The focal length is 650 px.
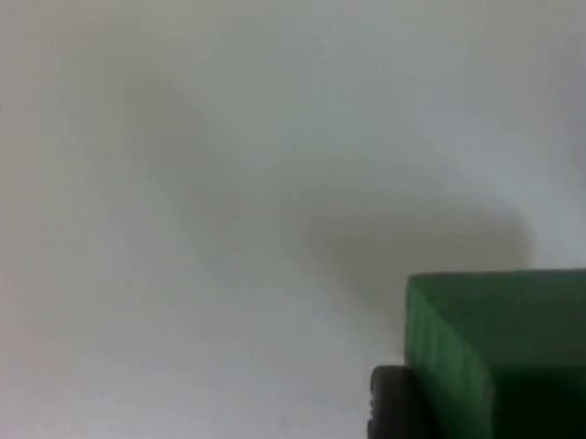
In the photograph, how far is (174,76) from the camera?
0.143 metres

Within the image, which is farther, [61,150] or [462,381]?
[61,150]

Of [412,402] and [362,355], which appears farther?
[362,355]

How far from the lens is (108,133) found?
0.144m

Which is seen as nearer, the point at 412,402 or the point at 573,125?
the point at 412,402

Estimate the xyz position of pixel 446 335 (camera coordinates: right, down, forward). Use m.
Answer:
(0.023, 0.017, 0.096)

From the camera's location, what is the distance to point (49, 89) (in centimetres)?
14.1

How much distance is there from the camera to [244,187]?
0.485 feet

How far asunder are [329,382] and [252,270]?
0.033 metres

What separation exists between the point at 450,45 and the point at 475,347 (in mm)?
83

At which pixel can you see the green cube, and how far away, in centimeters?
(534, 349), 8.2 centimeters

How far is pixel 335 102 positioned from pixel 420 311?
0.178 feet

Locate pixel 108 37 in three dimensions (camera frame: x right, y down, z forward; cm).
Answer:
(-3.9, -3.9, 14.0)

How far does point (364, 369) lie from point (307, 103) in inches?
2.55

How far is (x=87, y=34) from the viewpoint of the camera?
0.140m

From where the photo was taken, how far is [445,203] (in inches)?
5.96

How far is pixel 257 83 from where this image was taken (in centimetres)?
14.4

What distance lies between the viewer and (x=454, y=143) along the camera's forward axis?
0.149m
